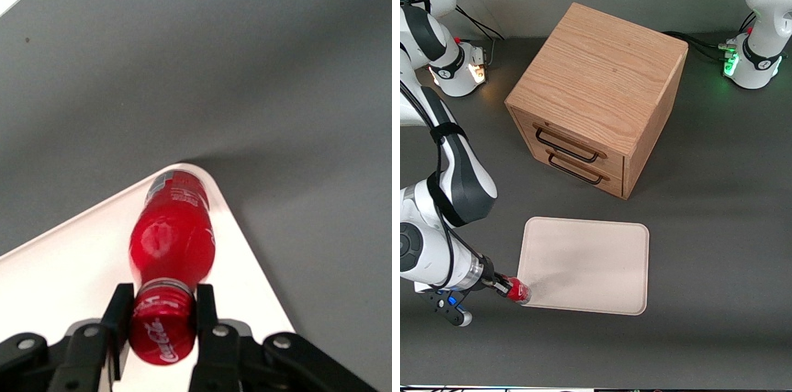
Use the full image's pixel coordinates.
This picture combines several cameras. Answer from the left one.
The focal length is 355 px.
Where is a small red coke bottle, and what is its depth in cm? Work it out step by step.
Location: (173, 232)
Edges: (131, 267), (211, 267)
Span in the image = 211 − 131 = 80 px
Physical span ≈ 4.1 cm
Distance = focal length × physical span / span in the image = 355 × 4.1 / 80 = 18.2 cm
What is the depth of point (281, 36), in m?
0.31
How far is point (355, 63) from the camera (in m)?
0.30
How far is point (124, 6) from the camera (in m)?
0.32
